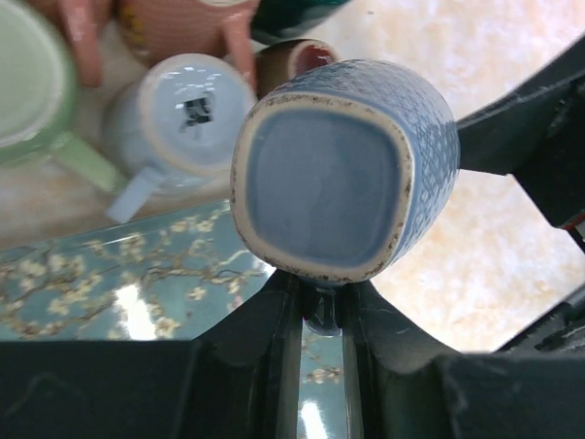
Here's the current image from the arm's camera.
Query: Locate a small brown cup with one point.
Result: (295, 61)
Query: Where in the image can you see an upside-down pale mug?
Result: (184, 110)
